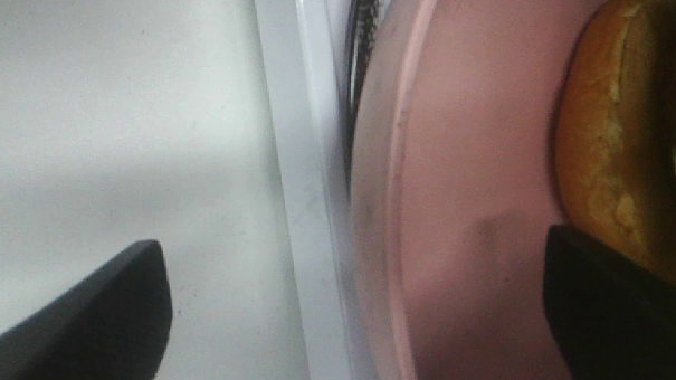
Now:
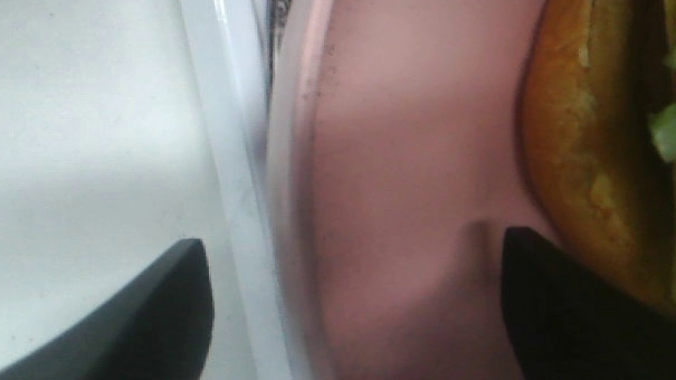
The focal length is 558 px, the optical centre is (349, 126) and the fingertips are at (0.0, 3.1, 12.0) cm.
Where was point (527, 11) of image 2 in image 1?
[563, 45]
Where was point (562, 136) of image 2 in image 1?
[593, 161]
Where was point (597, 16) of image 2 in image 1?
[627, 56]
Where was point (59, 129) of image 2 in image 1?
[145, 134]
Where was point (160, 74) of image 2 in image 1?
[232, 89]
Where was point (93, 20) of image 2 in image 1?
[178, 38]
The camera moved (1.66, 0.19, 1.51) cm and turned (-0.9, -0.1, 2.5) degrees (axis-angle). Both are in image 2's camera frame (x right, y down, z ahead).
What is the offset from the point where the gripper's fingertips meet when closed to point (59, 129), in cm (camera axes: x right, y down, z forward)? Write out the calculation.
Same point in image 1: (145, 134)
Lens distortion: small
Corrected for the turn = (145, 134) rotated by (0.9, 0.1, -2.5) degrees = (147, 134)
Shift in x = 147 − 59 = 88 px
Pixels from centre = 147 − 349 = -202 px
Depth = (focal length × move right − pixels from centre × move ahead) ÷ shift = (558 × 1.66 − (-202) × 1.51) ÷ 88 = (926.28 − (-305.02)) ÷ 88 = 1231.3 ÷ 88 = 14.0 cm
Right of the camera = (x − centre x) × depth ÷ focal length = (59 − 349) × 14.0 ÷ 558 = -7.3 cm
Down from the camera = (y − centre y) × depth ÷ focal length = (129 − 126) × 14.0 ÷ 558 = 0.1 cm
From the fingertips = (right, down, depth) − fingertips = (-7.3, 0.1, 14.0) − (0.0, 3.1, 12.0) = (-7.3, -3.0, 2.0) cm
Between the fingers? no
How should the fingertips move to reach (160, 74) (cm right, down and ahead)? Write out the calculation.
Same point in image 1: (232, 89)
Lens distortion: small
Corrected for the turn = (232, 89) rotated by (0.9, 0.1, -2.5) degrees = (231, 85)
Shift in x = 231 − 160 = 71 px
Pixels from centre = 231 − 349 = -118 px
Depth = (focal length × move right − pixels from centre × move ahead) ÷ shift = (558 × 1.66 − (-118) × 1.51) ÷ 71 = (926.28 − (-178.18)) ÷ 71 = 1104.46 ÷ 71 = 15.6 cm
Right of the camera = (x − centre x) × depth ÷ focal length = (160 − 349) × 15.6 ÷ 558 = -5.3 cm
Down from the camera = (y − centre y) × depth ÷ focal length = (74 − 126) × 15.6 ÷ 558 = -1.5 cm
From the fingertips = (right, down, depth) − fingertips = (-5.3, -1.5, 15.6) − (0.0, 3.1, 12.0) = (-5.3, -4.6, 3.6) cm
Between the fingers? no
